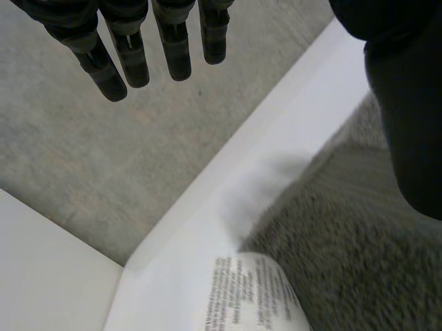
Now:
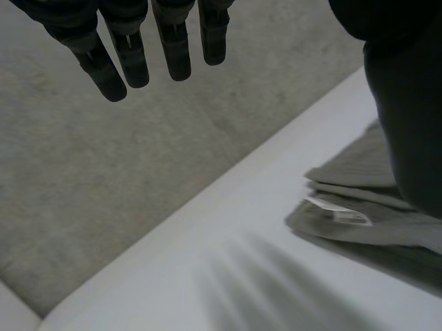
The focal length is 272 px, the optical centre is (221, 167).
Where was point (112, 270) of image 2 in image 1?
[184, 202]
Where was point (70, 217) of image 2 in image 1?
[121, 152]
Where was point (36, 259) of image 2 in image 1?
[99, 205]
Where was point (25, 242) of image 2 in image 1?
[82, 188]
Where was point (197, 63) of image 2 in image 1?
out of view
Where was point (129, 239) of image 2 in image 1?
[194, 168]
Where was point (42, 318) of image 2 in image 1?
[123, 266]
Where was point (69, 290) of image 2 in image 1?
[142, 234]
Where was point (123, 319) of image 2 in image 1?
[221, 242]
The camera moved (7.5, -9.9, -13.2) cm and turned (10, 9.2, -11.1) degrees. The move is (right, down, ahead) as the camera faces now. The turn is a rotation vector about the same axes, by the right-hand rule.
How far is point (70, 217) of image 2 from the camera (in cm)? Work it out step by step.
Match in image 1: (121, 152)
Lens distortion: small
Without the rotation = (121, 152) rotated by (-10, -9.2, 11.1) degrees = (69, 175)
Shift in y = 175 − 217 = -42 px
Pixels from centre = 175 − 167 = 8 px
Depth = (focal length × move down − pixels from centre × move ahead) / shift = (272 × (-9.9) − 8 × (-13.2)) / (-42) = (-2692.8 − (-105.6)) / (-42) = -2587.2 / (-42) = 61.6 cm
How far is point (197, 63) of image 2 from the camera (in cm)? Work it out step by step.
Match in image 1: out of view, so can't triangulate
Estimated depth ≈ 66.4 cm
